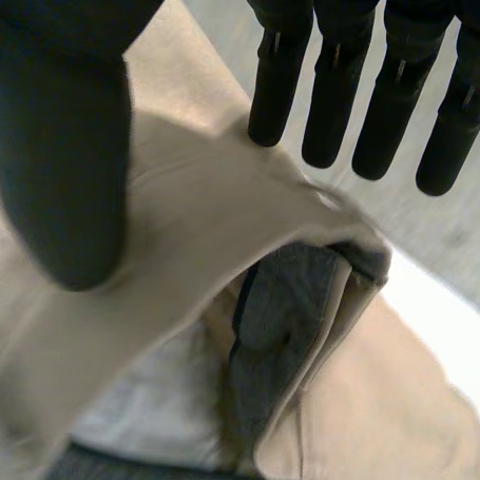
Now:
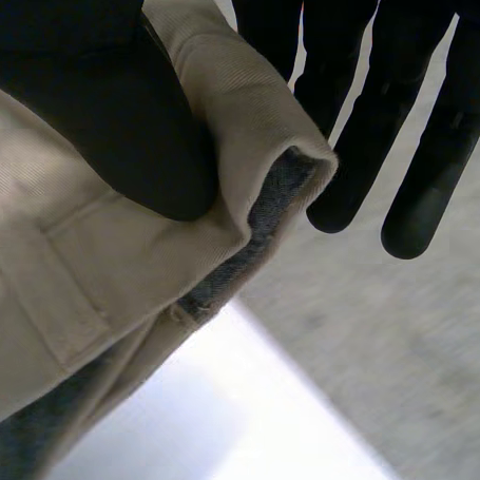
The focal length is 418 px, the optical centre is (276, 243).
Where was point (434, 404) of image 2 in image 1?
out of view
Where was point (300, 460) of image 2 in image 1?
out of view
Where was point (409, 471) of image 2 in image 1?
out of view
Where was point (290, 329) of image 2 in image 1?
[433, 250]
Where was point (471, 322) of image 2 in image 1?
out of view
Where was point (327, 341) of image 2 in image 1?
[472, 255]
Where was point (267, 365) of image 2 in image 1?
[423, 281]
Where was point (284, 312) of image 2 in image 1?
[425, 236]
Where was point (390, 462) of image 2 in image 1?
out of view
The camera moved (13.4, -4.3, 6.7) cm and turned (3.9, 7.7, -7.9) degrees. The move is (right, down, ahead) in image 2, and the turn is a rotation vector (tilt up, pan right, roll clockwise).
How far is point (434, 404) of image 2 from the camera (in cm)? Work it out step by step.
Same point in image 1: out of view, so can't triangulate
Depth ≈ 55.7 cm
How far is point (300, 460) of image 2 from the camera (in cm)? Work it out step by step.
Same point in image 1: out of view, so can't triangulate
Depth ≈ 45.4 cm
